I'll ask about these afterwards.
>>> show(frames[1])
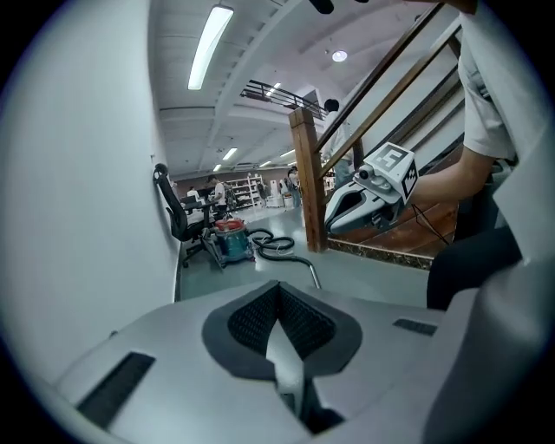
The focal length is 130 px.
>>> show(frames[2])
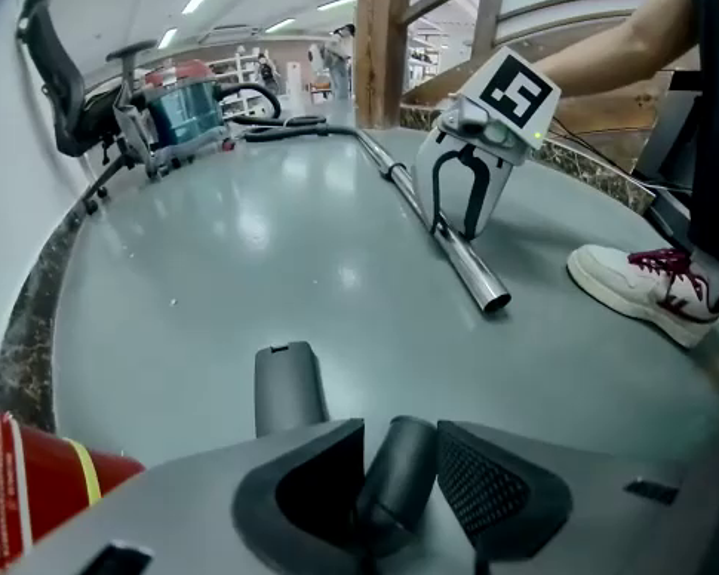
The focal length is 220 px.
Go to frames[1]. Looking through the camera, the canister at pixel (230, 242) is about 121.6cm away.
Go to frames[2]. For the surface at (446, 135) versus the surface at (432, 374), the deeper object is the surface at (446, 135).
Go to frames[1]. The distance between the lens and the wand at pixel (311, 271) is 94.6cm.
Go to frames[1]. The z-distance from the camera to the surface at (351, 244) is 106.3cm.
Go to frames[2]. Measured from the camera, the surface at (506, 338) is 18.5cm away.
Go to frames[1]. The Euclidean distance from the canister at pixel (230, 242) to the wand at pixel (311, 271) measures 79.1cm.
